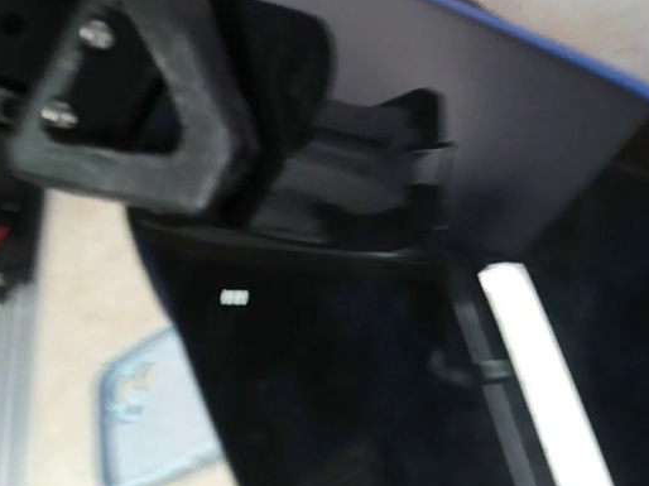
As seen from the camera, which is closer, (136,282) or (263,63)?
(263,63)

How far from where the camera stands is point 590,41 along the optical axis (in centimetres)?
26.0

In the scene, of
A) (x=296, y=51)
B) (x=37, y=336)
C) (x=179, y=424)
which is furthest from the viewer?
(x=37, y=336)

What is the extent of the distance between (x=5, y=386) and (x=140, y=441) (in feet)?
0.53

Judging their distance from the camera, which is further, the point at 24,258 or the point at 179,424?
the point at 24,258

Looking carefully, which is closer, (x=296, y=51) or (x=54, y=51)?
(x=296, y=51)

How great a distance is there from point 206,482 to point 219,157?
21.2cm

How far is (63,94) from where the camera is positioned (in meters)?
0.14

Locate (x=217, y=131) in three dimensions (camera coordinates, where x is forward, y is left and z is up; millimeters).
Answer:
(107, 18, 19)

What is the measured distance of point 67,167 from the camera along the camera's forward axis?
13.6cm

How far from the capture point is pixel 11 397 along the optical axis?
0.40 metres

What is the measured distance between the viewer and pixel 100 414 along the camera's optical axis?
1.087 feet

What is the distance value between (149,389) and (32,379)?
0.13 metres

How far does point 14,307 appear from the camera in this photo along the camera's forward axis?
0.45 meters

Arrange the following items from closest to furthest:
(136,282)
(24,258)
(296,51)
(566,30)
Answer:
(296,51), (566,30), (136,282), (24,258)

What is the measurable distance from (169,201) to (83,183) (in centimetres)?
3.0

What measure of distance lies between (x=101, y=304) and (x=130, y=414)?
0.09 metres

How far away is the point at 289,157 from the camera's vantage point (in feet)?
0.34

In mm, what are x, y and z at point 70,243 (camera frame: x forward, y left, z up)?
(446, 184, -1)

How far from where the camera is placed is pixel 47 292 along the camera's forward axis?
434 mm

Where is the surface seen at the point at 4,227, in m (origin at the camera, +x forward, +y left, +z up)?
(0.502, 0.267, 0.011)

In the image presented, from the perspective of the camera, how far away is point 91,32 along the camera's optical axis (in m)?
0.14
